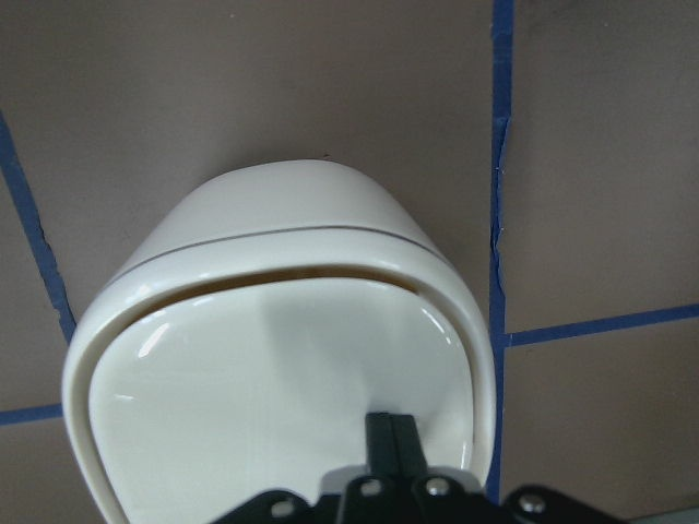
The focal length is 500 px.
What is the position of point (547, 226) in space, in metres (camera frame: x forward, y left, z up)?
(0.285, -0.108, 0.018)

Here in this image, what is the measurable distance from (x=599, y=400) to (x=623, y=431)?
39mm

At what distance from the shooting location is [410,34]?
237 mm

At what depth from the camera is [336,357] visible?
0.475ft

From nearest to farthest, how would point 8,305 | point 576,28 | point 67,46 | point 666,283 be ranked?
point 67,46
point 576,28
point 8,305
point 666,283

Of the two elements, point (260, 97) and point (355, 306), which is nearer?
point (355, 306)

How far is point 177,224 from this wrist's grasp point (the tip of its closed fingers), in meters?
0.105

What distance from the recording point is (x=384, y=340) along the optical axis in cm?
14.4

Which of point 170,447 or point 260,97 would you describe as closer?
point 170,447

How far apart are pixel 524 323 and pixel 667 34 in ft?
0.563

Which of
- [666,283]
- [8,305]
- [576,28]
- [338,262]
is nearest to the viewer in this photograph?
[338,262]

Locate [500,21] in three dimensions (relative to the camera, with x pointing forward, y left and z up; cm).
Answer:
(23.9, -6.9, 11.3)

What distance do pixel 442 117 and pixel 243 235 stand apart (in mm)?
147

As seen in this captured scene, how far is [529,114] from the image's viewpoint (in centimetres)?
25.8

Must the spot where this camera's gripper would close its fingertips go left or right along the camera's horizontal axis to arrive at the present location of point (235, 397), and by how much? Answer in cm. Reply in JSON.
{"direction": "left", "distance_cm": 4.6}

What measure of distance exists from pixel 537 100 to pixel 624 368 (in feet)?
0.629

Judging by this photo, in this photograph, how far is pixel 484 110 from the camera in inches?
10.04

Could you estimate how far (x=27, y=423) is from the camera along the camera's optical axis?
0.983 feet

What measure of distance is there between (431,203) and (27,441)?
281 mm

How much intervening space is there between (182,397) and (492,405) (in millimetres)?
95

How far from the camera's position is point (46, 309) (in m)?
0.272

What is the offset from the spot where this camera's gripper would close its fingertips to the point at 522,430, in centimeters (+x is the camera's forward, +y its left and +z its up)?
(18.7, -10.4, -5.8)

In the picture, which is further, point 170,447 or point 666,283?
point 666,283

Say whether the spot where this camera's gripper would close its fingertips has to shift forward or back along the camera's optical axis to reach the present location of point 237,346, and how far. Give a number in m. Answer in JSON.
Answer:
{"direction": "back", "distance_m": 0.019}

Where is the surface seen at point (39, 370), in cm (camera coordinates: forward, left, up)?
(28.7, 18.1, -6.4)

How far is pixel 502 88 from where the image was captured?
0.251 metres

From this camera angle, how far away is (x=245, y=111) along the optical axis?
0.243 m
